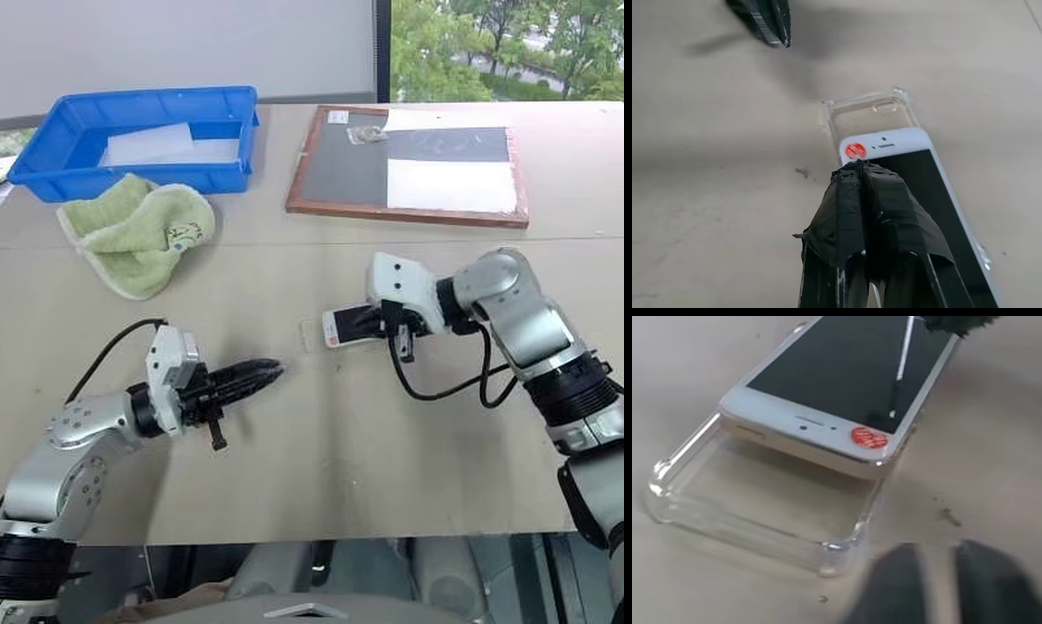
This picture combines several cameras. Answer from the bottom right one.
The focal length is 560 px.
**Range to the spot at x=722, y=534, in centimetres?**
Estimated at 13.6 cm.

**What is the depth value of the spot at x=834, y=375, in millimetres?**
183 mm or so.

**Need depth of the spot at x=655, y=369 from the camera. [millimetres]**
Maybe 185 mm.

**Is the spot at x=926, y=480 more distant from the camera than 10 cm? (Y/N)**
Y

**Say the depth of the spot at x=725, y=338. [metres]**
That's 0.210 m.

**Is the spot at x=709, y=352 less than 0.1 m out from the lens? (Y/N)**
N

